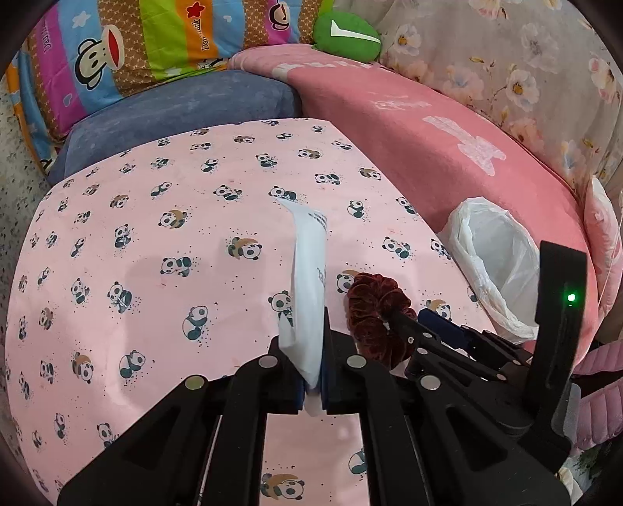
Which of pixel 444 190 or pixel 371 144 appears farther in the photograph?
pixel 371 144

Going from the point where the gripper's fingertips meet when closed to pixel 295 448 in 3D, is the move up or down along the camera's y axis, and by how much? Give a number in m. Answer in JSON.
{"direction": "down", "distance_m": 0.119}

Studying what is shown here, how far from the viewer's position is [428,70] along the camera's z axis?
2.581 feet

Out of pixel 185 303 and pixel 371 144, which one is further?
pixel 371 144

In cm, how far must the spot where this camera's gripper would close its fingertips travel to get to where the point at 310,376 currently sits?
5.6

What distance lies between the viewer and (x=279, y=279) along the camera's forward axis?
229 mm

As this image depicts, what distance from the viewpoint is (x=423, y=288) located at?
0.802 feet

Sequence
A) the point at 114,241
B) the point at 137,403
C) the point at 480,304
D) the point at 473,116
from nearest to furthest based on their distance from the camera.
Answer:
the point at 137,403
the point at 114,241
the point at 480,304
the point at 473,116

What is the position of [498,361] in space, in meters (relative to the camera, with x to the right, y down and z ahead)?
(0.140, 0.081, 0.126)

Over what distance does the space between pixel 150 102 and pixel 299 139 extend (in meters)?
0.543

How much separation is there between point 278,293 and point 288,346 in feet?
0.466

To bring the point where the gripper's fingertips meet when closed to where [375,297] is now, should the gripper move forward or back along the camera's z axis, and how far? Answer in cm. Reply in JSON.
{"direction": "forward", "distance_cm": 7.5}

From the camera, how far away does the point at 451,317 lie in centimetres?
22.7

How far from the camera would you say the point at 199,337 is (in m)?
0.184

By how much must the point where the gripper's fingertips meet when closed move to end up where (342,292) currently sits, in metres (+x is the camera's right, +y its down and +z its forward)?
(0.029, 0.003, 0.098)

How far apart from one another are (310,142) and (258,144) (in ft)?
0.300

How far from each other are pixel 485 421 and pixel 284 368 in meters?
0.071

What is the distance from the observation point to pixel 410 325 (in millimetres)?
165

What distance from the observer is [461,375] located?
0.316ft

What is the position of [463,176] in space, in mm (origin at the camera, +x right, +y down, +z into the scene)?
(301, -153, 389)

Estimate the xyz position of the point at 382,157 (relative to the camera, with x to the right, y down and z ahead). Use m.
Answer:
(0.167, -0.225, 0.519)

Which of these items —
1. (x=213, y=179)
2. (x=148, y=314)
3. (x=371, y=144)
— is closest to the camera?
(x=148, y=314)

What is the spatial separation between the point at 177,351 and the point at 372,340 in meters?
0.168

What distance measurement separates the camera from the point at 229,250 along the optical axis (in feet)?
0.784

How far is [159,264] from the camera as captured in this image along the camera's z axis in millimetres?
215

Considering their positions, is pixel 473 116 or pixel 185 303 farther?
pixel 473 116

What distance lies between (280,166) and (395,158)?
0.983ft
